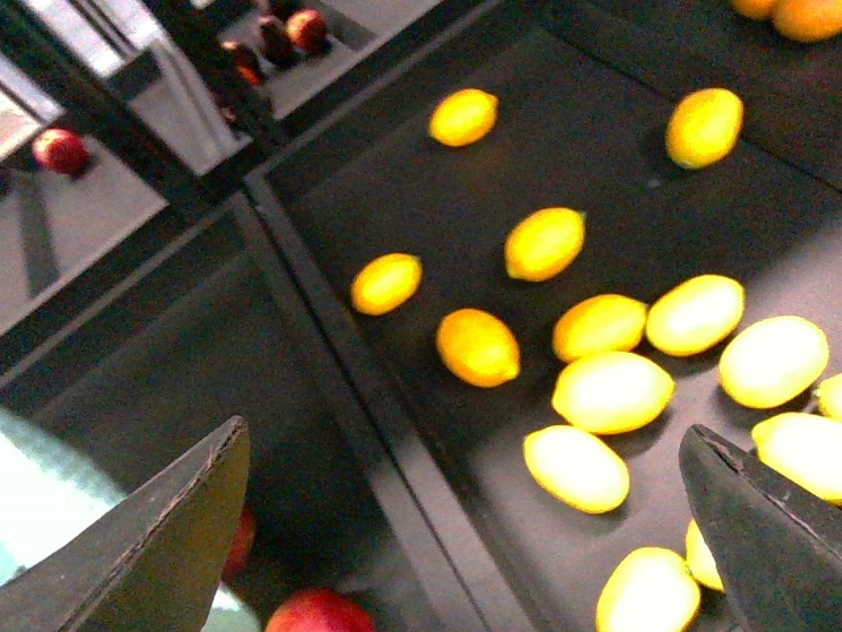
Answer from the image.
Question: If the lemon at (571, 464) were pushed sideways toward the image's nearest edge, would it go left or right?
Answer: right

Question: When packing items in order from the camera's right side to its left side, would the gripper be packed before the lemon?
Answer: no

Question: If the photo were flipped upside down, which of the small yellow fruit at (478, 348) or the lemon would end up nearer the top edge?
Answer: the lemon

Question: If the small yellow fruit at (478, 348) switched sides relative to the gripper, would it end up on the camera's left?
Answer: yes

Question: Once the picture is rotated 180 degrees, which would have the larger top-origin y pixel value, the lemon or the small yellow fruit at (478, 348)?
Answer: the small yellow fruit

